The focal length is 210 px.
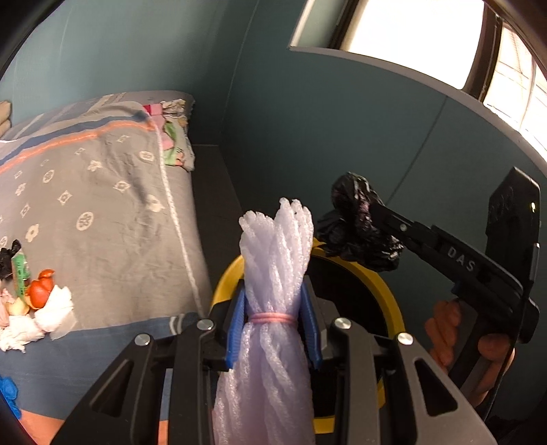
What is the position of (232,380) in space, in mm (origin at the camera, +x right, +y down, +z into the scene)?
(-19, 66, 76)

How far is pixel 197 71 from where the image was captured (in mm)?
1108

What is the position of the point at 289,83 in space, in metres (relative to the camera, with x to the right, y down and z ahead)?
(0.059, -0.553, 0.638)

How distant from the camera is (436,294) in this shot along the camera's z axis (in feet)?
0.92

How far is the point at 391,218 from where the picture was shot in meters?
0.15

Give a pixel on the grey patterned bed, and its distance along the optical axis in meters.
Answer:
(103,205), 0.316 meters

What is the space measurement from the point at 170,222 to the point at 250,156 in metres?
0.77

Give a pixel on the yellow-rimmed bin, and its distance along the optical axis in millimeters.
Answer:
(390,301), 281 millimeters

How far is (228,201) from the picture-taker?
117.9 cm

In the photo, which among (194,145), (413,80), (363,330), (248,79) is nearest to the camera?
(363,330)

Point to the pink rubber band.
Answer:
[272,318]

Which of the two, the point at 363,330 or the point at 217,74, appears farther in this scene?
the point at 217,74

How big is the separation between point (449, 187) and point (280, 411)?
1.230ft

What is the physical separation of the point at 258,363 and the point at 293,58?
2.893 feet

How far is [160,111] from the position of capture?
2.119ft

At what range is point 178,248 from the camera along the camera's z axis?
317 mm

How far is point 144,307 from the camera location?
8.99 inches

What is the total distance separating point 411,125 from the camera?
29.3 cm

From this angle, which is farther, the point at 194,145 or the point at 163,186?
the point at 194,145

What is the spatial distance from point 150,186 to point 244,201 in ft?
2.50
